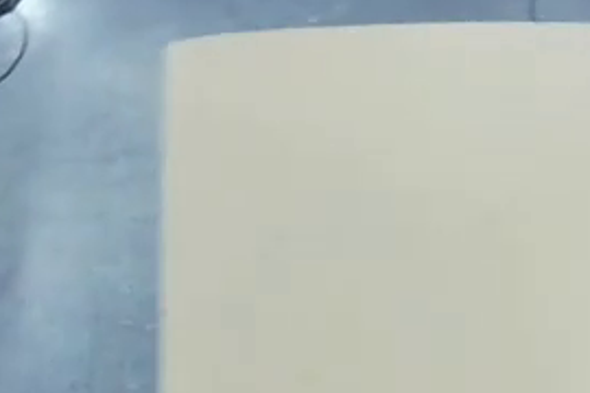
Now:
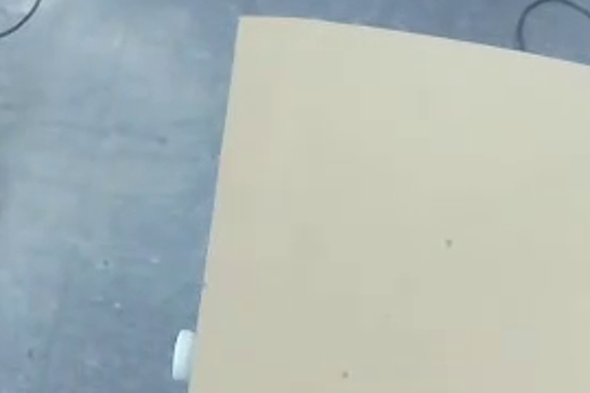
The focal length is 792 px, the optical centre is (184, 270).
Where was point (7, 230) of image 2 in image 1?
[31, 270]
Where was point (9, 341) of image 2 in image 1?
[50, 377]
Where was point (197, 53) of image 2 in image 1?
hidden
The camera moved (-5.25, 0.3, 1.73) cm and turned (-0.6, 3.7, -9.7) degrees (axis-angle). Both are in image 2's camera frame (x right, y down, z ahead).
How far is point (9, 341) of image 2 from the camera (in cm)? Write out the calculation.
Same point in image 1: (50, 377)
Lens distortion: small
Without the rotation = (50, 377) rotated by (0.6, -3.7, 9.7) degrees = (-19, 341)
Shift in x = -19 - 9 = -28 px
Pixels from centre = -19 - 184 = -203 px
Depth = (focal length × move right - pixels from centre × move ahead) / shift = (792 × (-5.25) - (-203) × 1.73) / (-28) = (-4158 - (-351.19)) / (-28) = -3806.81 / (-28) = 136.0 cm
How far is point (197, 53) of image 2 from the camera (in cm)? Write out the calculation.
Same point in image 1: hidden, so can't triangulate
Depth by eye ≈ 161.3 cm
